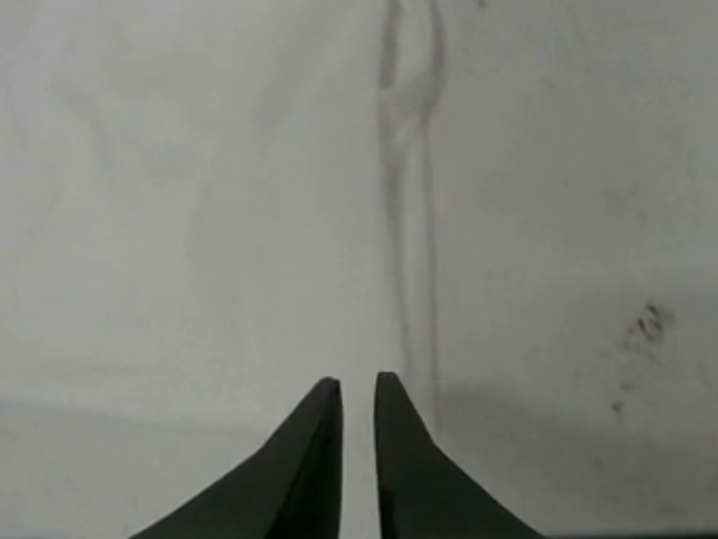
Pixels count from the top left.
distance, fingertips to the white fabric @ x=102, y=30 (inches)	6.1
